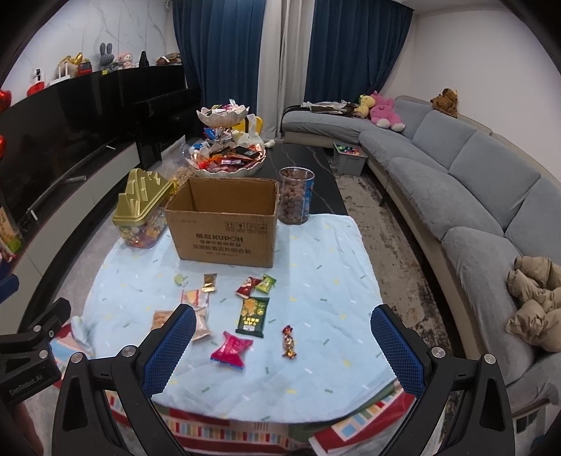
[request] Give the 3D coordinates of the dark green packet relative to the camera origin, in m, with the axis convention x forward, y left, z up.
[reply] 0.406, 0.058, -0.132
